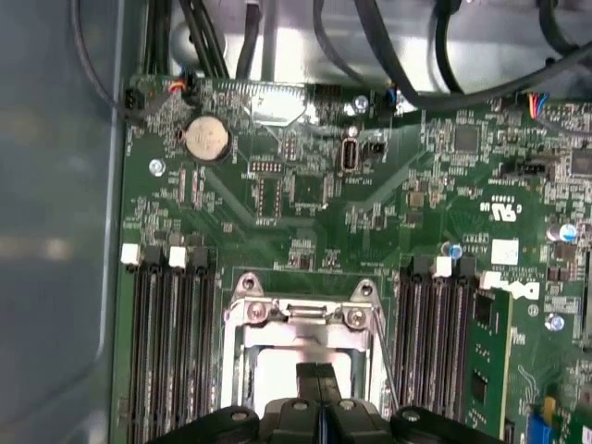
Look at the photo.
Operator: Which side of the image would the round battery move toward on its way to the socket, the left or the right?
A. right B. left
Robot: A.
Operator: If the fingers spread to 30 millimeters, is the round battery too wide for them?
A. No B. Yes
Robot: A.
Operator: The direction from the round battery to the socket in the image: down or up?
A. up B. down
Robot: B.
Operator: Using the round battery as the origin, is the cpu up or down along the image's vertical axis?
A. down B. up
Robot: A.
